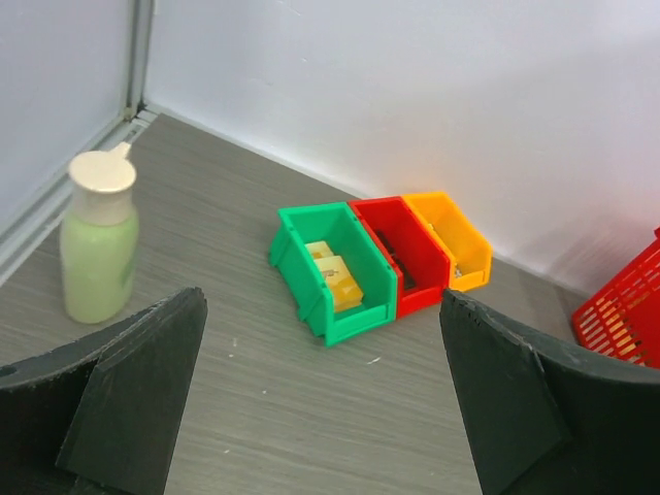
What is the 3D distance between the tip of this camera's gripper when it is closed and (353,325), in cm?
36.6

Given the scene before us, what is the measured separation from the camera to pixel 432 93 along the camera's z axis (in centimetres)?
64.7

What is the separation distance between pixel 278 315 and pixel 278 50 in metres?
0.41

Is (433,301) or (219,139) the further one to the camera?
(219,139)

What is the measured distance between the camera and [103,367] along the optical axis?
8.2 cm

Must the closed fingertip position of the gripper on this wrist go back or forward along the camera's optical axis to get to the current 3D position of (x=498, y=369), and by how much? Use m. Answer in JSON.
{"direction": "back", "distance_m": 0.050}

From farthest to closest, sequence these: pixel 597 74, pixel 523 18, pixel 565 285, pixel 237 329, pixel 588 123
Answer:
1. pixel 565 285
2. pixel 588 123
3. pixel 597 74
4. pixel 523 18
5. pixel 237 329

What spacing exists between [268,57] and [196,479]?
1.902 feet

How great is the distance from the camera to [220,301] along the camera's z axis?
19.60 inches

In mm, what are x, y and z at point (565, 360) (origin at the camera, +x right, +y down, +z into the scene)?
(46, 22, 79)

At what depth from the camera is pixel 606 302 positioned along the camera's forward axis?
710 millimetres

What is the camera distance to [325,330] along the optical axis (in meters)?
0.48

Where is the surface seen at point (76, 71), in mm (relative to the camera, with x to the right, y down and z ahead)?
(-315, -221, 497)

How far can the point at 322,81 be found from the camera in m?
0.65

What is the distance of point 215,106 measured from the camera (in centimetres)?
70.3

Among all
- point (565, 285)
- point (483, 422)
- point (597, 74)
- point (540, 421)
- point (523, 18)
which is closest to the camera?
point (540, 421)

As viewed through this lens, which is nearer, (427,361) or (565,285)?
(427,361)

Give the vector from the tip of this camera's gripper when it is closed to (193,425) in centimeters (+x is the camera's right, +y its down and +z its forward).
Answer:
(-13.3, 15.5, 24.8)

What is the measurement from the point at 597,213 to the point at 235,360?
0.72 metres

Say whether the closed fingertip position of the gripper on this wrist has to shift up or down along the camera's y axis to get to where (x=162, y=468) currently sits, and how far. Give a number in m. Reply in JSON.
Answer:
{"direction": "down", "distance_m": 0.042}

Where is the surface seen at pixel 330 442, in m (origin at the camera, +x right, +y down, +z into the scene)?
(-0.001, 0.212, 0.442)

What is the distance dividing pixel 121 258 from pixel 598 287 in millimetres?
966

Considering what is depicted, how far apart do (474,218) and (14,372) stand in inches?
32.28

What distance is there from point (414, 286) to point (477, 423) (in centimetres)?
54.9

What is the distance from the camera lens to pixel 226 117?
714 millimetres

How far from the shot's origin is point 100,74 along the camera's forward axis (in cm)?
55.6

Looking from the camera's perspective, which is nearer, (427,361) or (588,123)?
(427,361)
